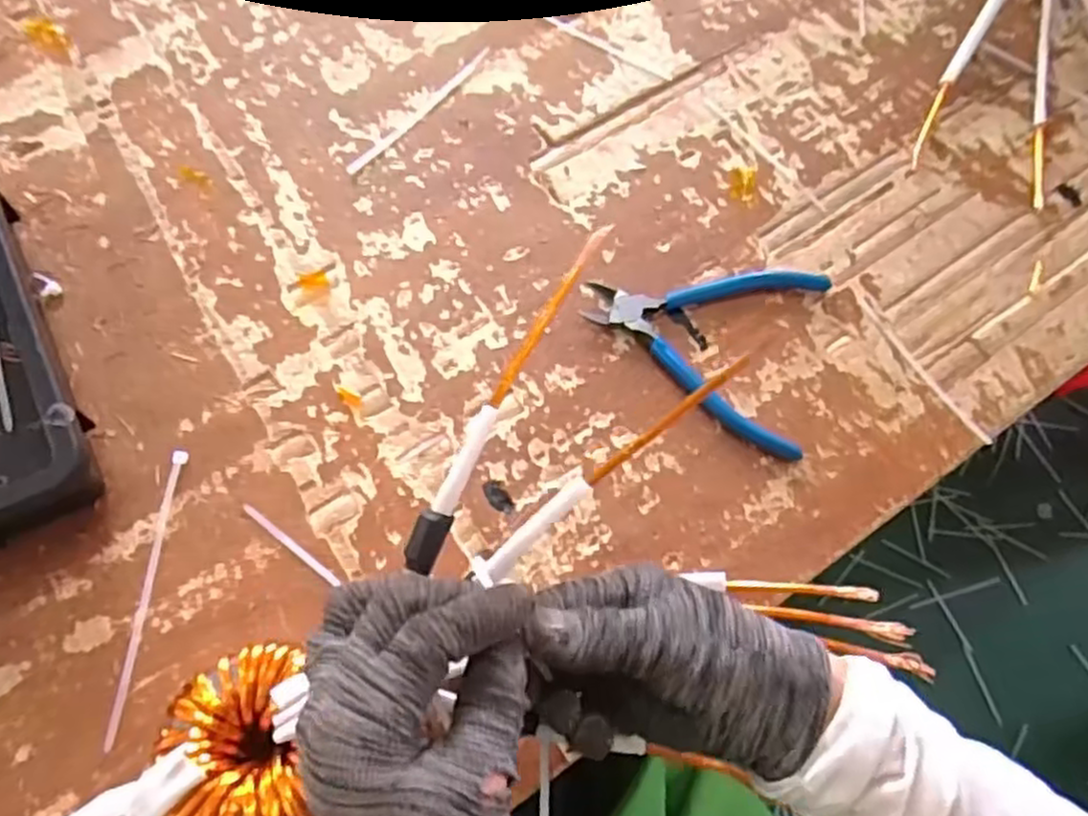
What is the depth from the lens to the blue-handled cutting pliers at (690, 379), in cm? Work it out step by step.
Edge pixels: (585, 286), (832, 286)
Physical span across the view ≈ 14.5 cm
Span in the image = 832 − 585 = 247 px
Focal length ≈ 750 px
Distance = focal length × physical span ÷ span in the image = 750 × 14.5 ÷ 247 = 44.0 cm
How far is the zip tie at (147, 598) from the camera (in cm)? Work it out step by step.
Edge pixels: (181, 451), (105, 752)
Physical span across the view ≈ 15.8 cm
Span in the image = √((181 − 105)² + (752 − 451)²) = 310 px
Distance = focal length × physical span ÷ span in the image = 750 × 15.8 ÷ 310 = 38.2 cm
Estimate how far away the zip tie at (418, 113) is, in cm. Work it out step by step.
Edge pixels: (347, 174), (489, 52)
Physical span across the view ≈ 12.5 cm
Span in the image = √((489 − 347)² + (174 − 52)²) = 187 px
Distance = focal length × physical span ÷ span in the image = 750 × 12.5 ÷ 187 = 50.1 cm
